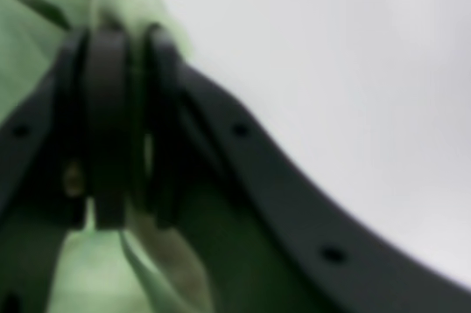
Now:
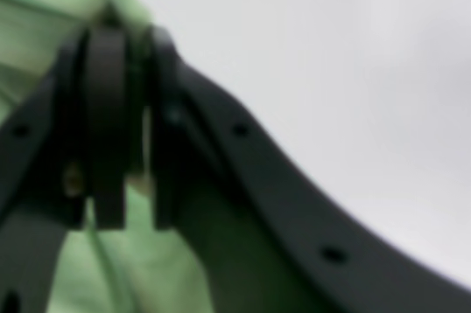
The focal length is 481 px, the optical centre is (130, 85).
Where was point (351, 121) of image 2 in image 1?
[382, 177]
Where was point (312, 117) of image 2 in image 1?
[339, 172]
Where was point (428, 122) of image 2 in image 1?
[468, 179]
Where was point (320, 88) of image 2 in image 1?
[348, 142]
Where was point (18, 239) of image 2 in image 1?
on the gripper
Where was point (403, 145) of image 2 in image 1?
[440, 203]
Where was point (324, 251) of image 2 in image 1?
on the gripper
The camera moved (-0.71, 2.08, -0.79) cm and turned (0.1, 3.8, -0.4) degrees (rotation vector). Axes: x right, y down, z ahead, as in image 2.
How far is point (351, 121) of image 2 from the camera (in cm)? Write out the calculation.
In image 1: (382, 177)
Lens distortion: small
With the camera's turn undone = (382, 177) rotated by (-0.1, -3.8, 0.4) degrees = (342, 177)
Disparity in y = 177 − 121 = 56 px
Pixels from centre = 177 − 85 = 92 px
Depth = (focal length × move down − pixels from centre × move ahead) ÷ disparity = (481 × 2.08 − 92 × (-0.79)) ÷ 56 = (1000.48 − (-72.68)) ÷ 56 = 1073.16 ÷ 56 = 19.2 cm
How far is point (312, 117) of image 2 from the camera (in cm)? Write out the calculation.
In image 1: (339, 172)
Lens distortion: small
With the camera's turn undone = (339, 172) rotated by (-0.1, -3.8, 0.4) degrees = (302, 172)
Disparity in y = 172 − 117 = 55 px
Pixels from centre = 172 − 85 = 87 px
Depth = (focal length × move down − pixels from centre × move ahead) ÷ disparity = (481 × 2.08 − 87 × (-0.79)) ÷ 55 = (1000.48 − (-68.73)) ÷ 55 = 1069.21 ÷ 55 = 19.4 cm
